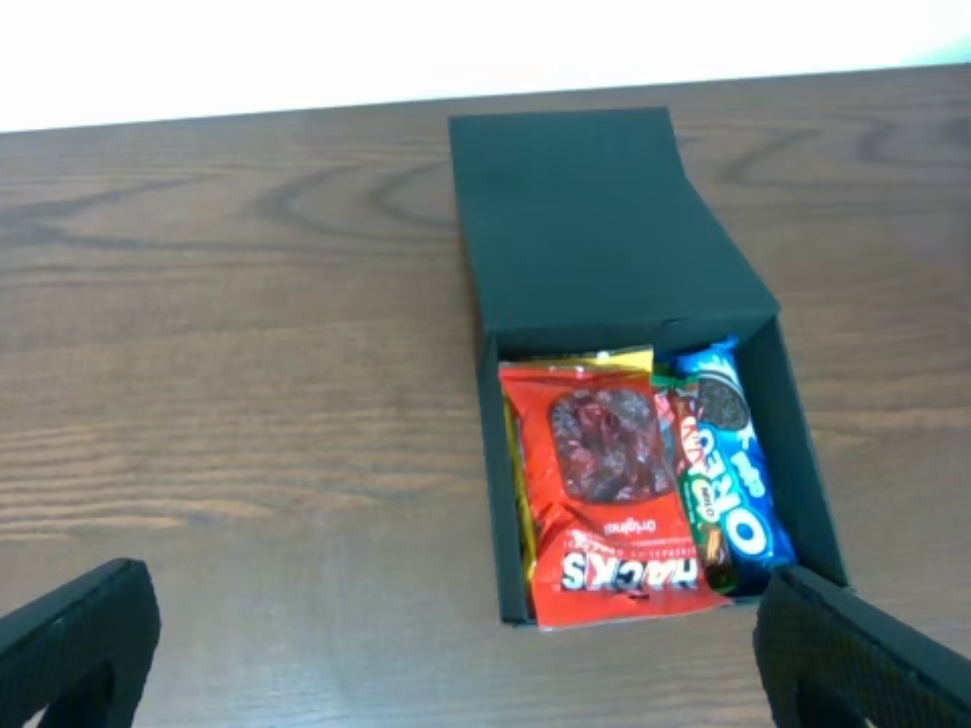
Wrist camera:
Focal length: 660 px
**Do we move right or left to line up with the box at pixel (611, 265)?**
right

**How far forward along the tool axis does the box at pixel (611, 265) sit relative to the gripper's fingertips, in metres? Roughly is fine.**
approximately 0.38m

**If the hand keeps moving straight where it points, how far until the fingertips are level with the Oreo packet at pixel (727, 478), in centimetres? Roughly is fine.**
approximately 29cm

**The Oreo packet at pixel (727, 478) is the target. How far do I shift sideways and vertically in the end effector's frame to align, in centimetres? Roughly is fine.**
right 18cm; down 19cm

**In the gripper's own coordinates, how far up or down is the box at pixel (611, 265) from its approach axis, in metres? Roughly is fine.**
down 0.07m

